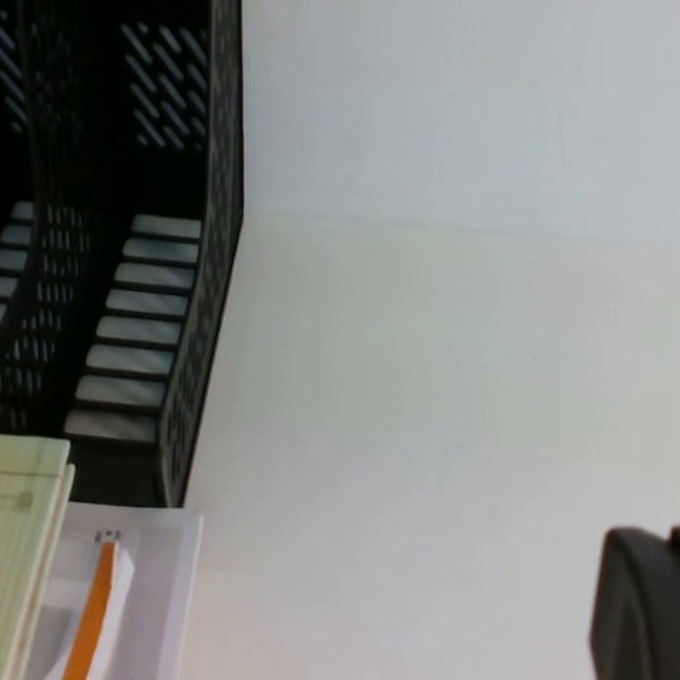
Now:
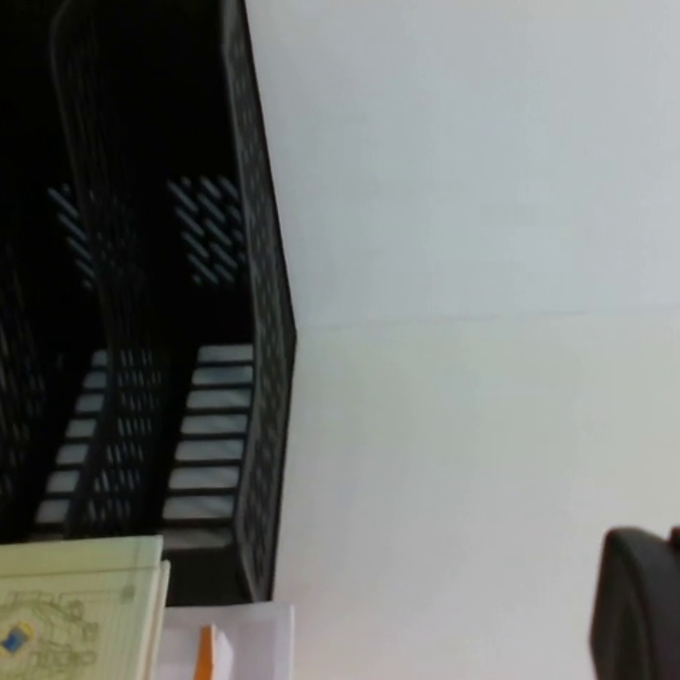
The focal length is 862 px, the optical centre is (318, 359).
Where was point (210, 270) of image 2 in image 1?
[158, 131]
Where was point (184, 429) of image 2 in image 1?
[110, 303]
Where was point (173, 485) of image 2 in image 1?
[91, 363]
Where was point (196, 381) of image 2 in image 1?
[127, 252]
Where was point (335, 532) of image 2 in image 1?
[258, 438]
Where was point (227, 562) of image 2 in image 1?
[144, 464]
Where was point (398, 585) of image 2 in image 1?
[316, 502]
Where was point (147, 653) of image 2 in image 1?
[39, 569]
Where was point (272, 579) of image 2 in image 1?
[186, 480]
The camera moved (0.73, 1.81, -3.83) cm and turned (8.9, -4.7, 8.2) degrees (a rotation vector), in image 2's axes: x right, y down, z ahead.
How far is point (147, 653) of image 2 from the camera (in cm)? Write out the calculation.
Match in image 1: (39, 569)
Lens distortion: small
Corrected for the turn = (39, 569) rotated by (-8.9, 4.7, -8.2) degrees = (145, 746)
Disparity in y = 746 − 653 = 93 px
Pixels from centre = 746 − 359 = 387 px
Depth = (focal length × move down − pixels from centre × move ahead) ÷ disparity = (862 × 1.81 − 387 × (-3.83)) ÷ 93 = (1560.22 − (-1482.21)) ÷ 93 = 3042.43 ÷ 93 = 32.7 cm
